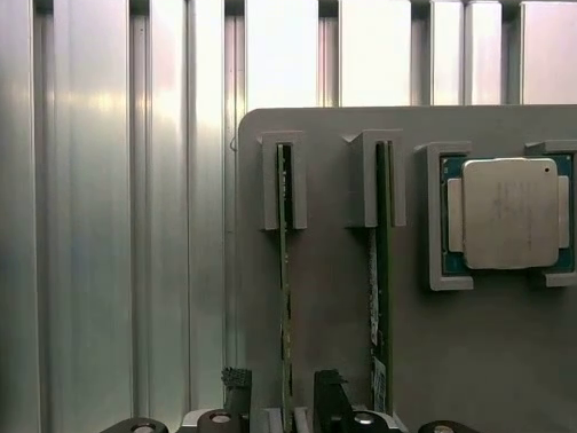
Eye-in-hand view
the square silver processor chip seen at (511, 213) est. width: 4 centimeters
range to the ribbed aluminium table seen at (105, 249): 19 centimeters
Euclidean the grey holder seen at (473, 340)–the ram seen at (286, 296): 8 centimeters
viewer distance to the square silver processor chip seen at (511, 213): 17 centimeters
